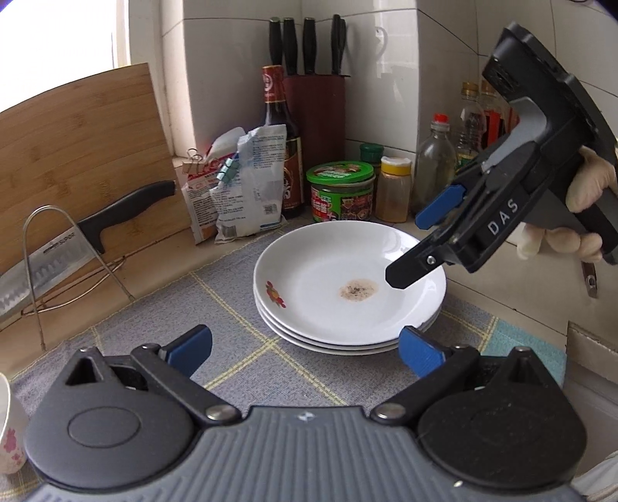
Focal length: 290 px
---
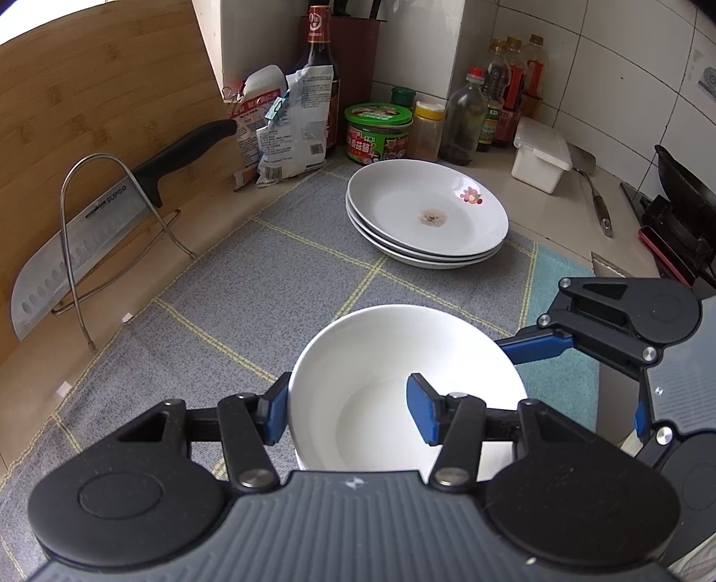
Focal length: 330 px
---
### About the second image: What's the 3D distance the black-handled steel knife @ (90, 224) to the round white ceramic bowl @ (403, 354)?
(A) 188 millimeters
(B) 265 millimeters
(B)

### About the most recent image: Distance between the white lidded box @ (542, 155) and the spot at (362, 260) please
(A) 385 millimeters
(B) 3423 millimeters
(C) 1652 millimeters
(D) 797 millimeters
(A)

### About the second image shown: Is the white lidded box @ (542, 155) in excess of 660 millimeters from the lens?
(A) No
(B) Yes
(A)

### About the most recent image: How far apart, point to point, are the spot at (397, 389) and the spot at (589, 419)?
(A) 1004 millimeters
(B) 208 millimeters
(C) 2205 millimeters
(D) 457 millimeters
(B)

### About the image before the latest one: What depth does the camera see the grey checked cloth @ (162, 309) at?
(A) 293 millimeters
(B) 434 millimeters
(A)

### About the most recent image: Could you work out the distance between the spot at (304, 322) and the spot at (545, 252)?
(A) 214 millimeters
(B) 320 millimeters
(B)

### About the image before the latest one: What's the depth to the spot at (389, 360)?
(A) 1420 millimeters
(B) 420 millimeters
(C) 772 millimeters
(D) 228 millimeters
(D)

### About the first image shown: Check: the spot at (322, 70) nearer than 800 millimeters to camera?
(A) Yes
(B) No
(A)

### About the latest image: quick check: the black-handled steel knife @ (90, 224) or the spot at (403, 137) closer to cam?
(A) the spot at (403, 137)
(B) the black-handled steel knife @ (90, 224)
(B)

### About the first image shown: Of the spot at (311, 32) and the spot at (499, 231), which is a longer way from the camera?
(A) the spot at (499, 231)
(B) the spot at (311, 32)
(B)

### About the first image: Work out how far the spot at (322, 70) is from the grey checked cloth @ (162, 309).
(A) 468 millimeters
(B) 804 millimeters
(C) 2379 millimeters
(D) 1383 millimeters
(A)

